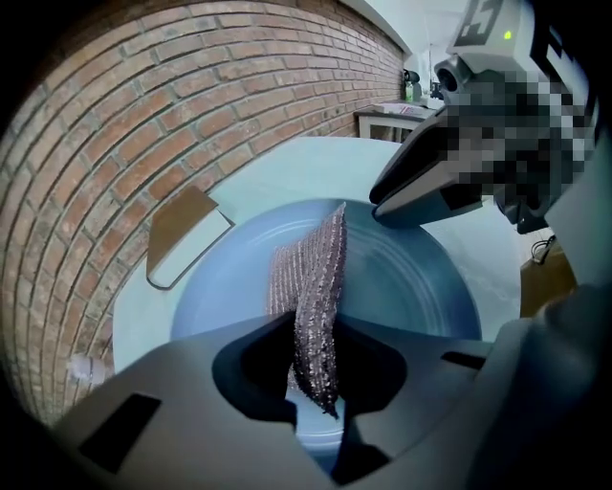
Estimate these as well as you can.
Relative to the camera, is the surface at (250, 265) farther off than the surface at (216, 226)? -> No
What is the distance between the camera and the surface at (210, 256)? -> Somewhere near 15.4 centimeters.
Please tell me the depth of the surface at (193, 261) as seen from the camera. -> The surface at (193, 261) sits about 19.8 centimeters away.
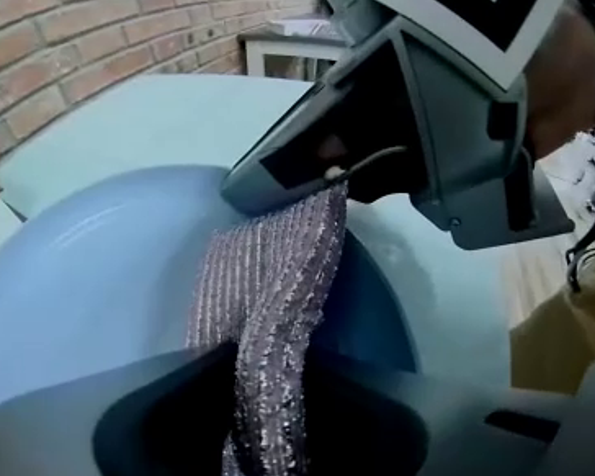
Relative to the camera, is the surface at (249, 192) farther off than the surface at (178, 141)? -> No
What is the distance between the camera and the surface at (25, 206)? -> Somewhere near 16.2 centimeters.
Please tell me the depth of the surface at (260, 166) as seen from the camera. -> The surface at (260, 166) sits about 10.9 centimeters away.
